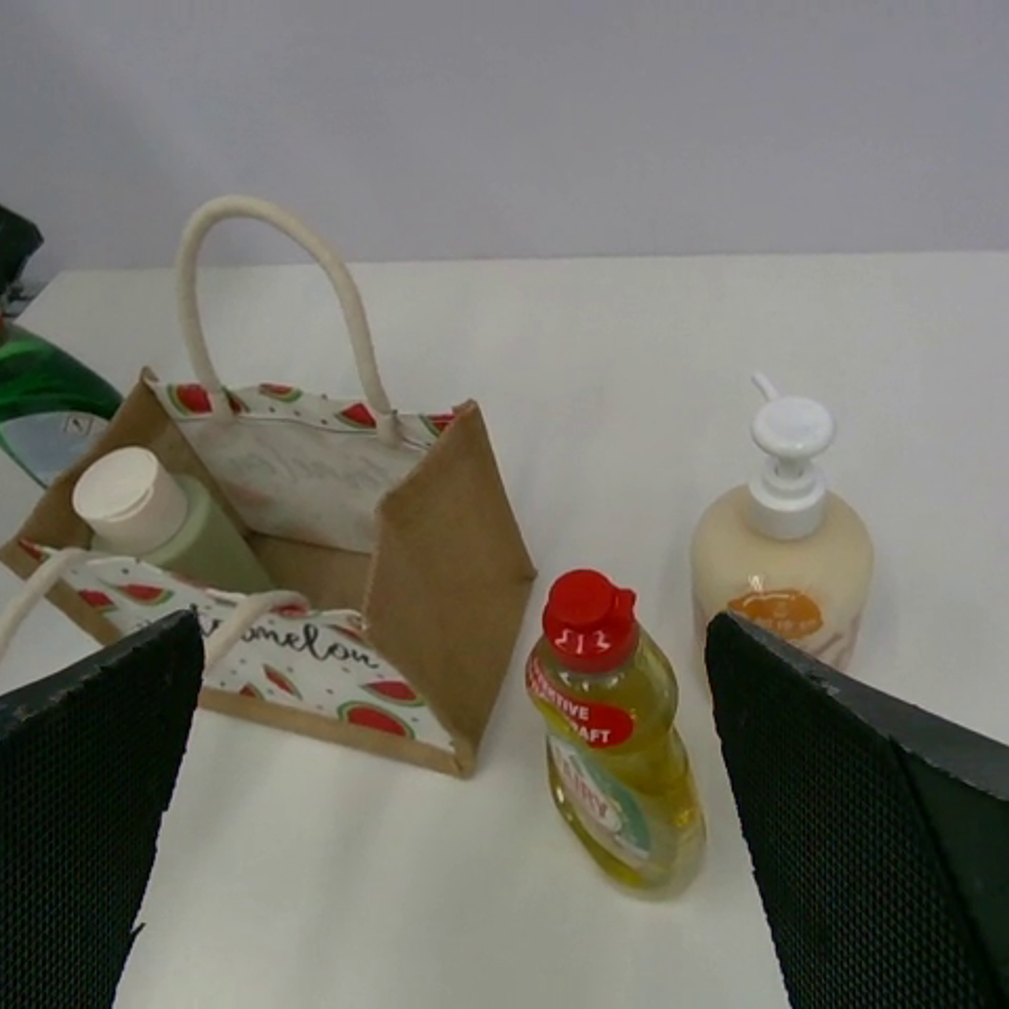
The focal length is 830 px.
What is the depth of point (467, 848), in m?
0.420
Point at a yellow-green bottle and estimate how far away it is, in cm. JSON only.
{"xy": [614, 736], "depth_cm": 27.8}
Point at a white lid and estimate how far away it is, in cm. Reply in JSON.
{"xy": [118, 486], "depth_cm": 41.9}
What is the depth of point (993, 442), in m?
0.505
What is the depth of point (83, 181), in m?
0.809
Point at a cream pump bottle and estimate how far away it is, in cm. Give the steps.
Pixel: (783, 564)
Endpoints: (710, 505), (872, 536)
Size in pixels = √((872 − 710)² + (536 − 505)²) = 165 px
True size ≈ 6.8 cm
Distance = focal length × true size ÷ size in pixels = 830 × 6.8 ÷ 165 = 34.2 cm
